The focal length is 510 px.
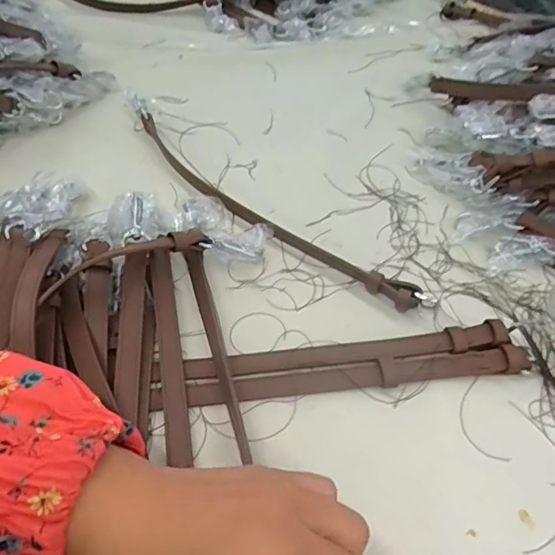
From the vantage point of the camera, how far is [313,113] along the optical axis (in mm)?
529

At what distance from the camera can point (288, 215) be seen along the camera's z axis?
444 millimetres

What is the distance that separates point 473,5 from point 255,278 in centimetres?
51.0

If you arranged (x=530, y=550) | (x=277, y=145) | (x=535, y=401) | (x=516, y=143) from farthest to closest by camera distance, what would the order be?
(x=277, y=145) → (x=516, y=143) → (x=535, y=401) → (x=530, y=550)

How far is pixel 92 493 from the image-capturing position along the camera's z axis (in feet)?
0.727

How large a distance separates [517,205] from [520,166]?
0.032m

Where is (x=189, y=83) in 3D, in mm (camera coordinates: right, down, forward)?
(-99, -220, 580)

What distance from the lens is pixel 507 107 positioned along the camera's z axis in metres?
0.473

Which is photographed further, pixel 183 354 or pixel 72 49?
pixel 72 49

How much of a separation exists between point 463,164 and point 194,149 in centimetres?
25.3

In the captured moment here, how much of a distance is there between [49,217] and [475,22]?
0.563 metres

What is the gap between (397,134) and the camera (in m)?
0.510

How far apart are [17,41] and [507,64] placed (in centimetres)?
46.6

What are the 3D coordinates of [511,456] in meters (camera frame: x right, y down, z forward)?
(0.142, 0.109, 0.312)

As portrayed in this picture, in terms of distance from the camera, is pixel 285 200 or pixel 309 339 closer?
pixel 309 339

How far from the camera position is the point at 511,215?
420 mm

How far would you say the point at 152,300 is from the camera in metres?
0.371

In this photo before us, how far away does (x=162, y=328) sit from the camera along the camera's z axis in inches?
14.34

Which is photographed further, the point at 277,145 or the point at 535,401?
the point at 277,145

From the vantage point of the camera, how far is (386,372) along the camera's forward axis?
341mm

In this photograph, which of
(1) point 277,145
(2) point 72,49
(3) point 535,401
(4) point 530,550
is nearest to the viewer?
(4) point 530,550

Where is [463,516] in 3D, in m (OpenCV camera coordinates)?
(0.105, 0.135, 0.290)
